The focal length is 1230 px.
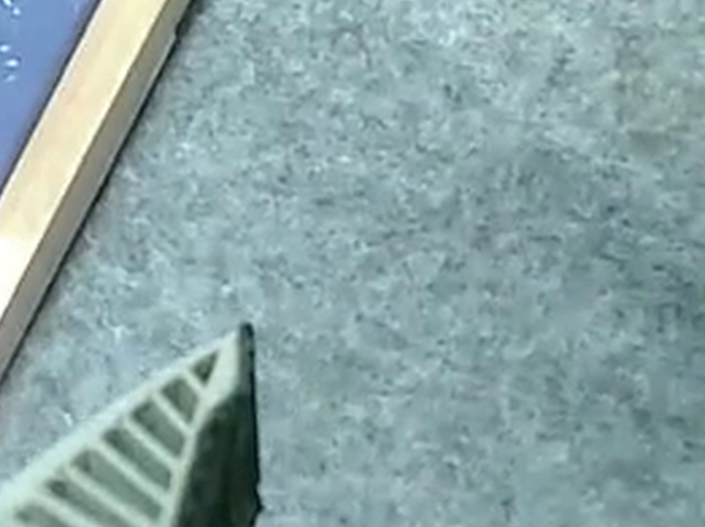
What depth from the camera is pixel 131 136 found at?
0.738 feet

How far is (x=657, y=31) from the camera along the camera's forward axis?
0.20 metres

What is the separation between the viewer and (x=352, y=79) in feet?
0.70

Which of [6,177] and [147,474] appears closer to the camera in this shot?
[147,474]

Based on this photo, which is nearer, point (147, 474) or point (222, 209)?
point (147, 474)

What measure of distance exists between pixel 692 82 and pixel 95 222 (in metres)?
0.11

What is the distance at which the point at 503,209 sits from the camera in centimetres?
21.0

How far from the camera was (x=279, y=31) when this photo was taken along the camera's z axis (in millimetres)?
216

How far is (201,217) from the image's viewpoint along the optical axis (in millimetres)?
223

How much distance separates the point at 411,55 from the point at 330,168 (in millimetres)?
25

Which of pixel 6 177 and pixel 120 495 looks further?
pixel 6 177

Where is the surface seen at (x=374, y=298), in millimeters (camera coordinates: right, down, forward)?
(4, 6, 217)

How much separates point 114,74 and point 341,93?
0.135ft

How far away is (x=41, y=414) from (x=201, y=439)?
13.5cm

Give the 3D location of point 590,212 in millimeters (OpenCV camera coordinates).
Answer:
(40, -9, 207)

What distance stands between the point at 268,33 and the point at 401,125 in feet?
0.10

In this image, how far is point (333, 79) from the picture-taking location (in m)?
0.21

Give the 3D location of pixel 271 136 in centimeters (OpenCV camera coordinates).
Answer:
(-1.5, -2.3, 21.8)

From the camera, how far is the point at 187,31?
22.0 centimetres

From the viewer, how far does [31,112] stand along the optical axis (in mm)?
224
